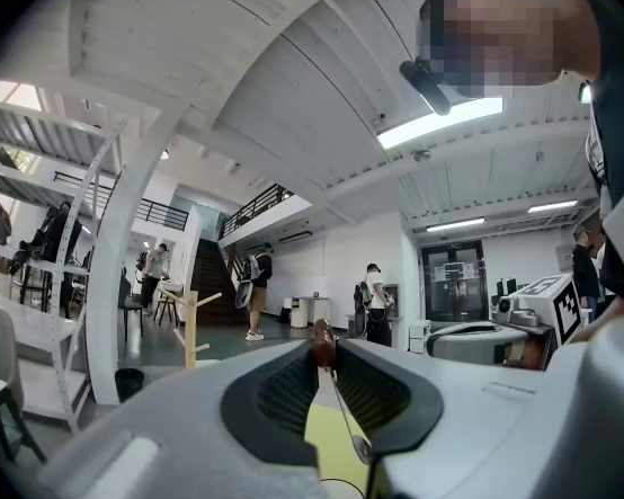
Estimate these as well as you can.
Find the staircase and give the pixel. Answer "null" if you can't see it.
Answer: column 208, row 275
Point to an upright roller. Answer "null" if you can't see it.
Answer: null
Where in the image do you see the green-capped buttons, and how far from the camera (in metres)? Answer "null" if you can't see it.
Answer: null
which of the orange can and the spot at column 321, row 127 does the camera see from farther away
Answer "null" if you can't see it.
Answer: null
how far away is the spot at column 397, row 221 from the camera in this shot
(in metres)
Answer: The spot at column 397, row 221 sits about 3.39 m away.
